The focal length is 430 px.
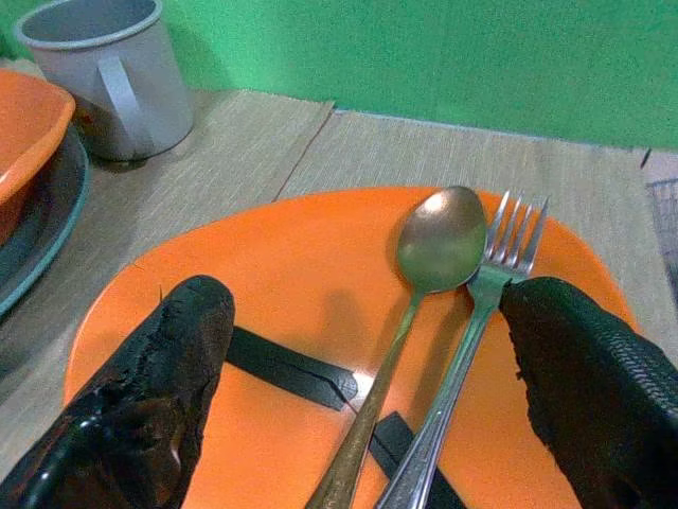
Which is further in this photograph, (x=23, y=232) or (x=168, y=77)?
(x=168, y=77)

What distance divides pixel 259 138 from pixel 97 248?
13.2 cm

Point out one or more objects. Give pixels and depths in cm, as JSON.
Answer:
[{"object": "spoon", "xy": [425, 276], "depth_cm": 20.6}, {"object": "orange plate", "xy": [264, 286], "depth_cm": 21.2}]

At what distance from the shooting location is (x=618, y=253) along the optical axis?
0.771 ft

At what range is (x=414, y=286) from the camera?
0.20m

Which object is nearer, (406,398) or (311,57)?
(406,398)

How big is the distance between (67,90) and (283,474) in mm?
231

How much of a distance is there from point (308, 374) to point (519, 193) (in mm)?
179

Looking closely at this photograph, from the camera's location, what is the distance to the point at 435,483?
0.496 ft

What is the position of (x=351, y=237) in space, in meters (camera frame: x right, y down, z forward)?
(0.006, -0.007, 0.231)

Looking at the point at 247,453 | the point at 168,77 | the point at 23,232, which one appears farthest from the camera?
the point at 168,77

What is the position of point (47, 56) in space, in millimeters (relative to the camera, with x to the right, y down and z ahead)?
(-158, -105, 230)

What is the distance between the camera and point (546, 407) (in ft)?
0.27

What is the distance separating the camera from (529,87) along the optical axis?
0.27 meters

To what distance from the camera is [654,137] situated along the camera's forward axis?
272 millimetres

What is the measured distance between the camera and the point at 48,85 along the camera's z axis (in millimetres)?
237

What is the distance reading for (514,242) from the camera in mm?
214

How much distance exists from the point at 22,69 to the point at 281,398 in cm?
38.8
